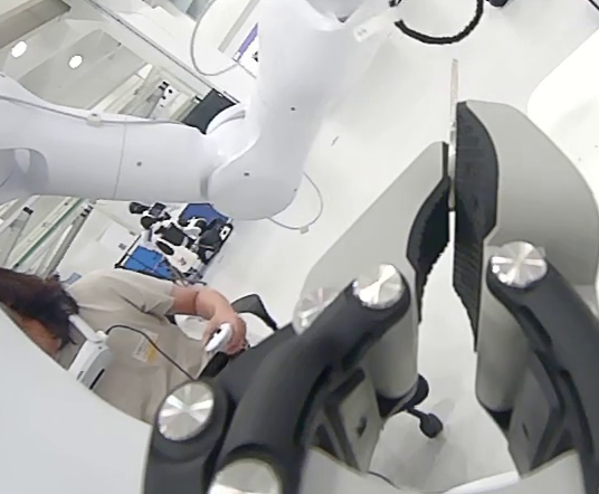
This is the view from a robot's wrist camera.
Where along the depth axis is point (86, 93), counting from the camera? Round it. Use a full sentence.
The z-distance from the camera to point (86, 93) is 548 cm.

distance from camera to point (560, 295)? Round it. Use a full sentence.
The estimated depth of point (560, 295) from the camera is 8 cm.

Looking at this photo, is point (92, 406) or point (263, 465) farther from where the picture was taken? Use a full sentence.
Depth comparison of point (92, 406) and point (263, 465): the farther is point (92, 406).

Now find how far point (92, 406) is from point (86, 93). Round it. Use a full sentence.
Point (86, 93) and point (92, 406) are 559 cm apart.

How far is point (535, 412) from me, looking through this camera? Round it. Use a full sentence.
Point (535, 412) appears at a camera distance of 8 cm.

